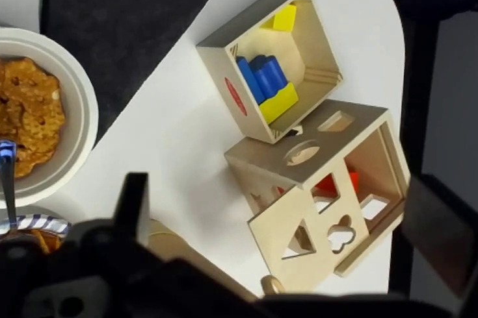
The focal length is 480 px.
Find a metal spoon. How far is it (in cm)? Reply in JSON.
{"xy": [4, 147], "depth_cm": 37.8}
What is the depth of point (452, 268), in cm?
13.3
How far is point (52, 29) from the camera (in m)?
0.46
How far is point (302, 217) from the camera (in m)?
0.49
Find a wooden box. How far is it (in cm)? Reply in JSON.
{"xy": [299, 47], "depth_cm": 60.8}
